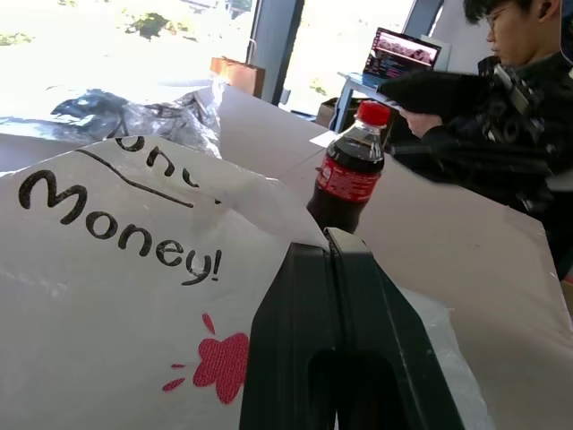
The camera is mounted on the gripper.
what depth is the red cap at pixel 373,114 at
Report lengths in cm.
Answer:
32.3 centimeters.
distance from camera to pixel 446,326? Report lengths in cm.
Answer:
31.1 centimeters.
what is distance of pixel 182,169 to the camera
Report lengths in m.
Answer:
0.111 meters.
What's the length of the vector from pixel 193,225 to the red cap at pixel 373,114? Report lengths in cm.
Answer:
25.5 centimeters.
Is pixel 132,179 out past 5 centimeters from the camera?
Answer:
Yes.
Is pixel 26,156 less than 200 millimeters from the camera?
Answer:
No.
